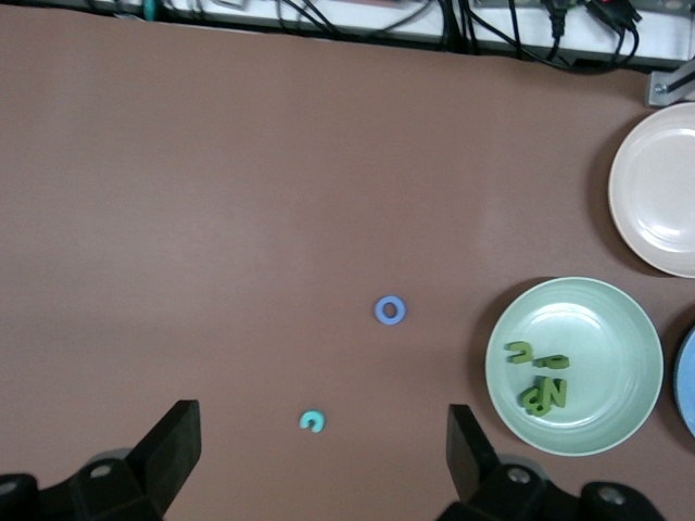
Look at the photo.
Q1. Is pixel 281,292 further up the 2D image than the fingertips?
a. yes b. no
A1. a.

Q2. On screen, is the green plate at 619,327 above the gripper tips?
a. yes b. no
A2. a.

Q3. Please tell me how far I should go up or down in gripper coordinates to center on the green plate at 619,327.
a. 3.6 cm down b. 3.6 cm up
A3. a.

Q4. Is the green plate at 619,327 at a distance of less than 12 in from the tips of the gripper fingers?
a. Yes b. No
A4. b.

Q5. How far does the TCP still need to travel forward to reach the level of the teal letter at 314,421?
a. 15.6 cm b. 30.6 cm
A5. b.

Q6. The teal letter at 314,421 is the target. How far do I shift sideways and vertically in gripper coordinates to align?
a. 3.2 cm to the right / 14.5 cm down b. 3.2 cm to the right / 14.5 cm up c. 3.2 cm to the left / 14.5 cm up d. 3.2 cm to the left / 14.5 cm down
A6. d.

